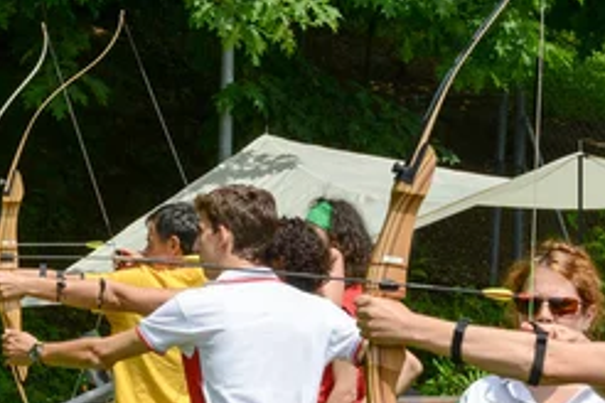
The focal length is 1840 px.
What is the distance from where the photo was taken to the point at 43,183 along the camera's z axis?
13.7 meters

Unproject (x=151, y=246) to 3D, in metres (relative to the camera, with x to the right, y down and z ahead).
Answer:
(-0.49, 0.15, 5.98)

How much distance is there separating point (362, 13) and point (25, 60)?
204 cm

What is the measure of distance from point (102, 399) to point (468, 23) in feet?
11.0

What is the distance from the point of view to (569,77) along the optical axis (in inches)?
704

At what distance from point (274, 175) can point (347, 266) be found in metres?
4.30

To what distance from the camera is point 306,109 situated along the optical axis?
1183cm

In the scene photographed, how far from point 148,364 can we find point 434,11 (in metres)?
4.85

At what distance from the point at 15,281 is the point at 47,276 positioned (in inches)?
4.3

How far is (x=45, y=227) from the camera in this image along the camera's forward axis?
44.6 feet

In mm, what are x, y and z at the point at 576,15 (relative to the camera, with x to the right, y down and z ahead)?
(1804, -1219, 12350)

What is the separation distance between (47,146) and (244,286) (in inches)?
375

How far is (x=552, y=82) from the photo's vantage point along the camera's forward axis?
57.3 ft

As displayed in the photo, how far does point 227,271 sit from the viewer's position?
15.3 feet

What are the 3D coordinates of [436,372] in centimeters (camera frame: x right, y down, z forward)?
(95, 122, 1311)

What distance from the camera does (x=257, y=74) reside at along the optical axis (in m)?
11.6

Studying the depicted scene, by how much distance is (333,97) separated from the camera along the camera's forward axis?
1213 cm

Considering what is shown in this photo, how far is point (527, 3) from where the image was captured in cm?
1057
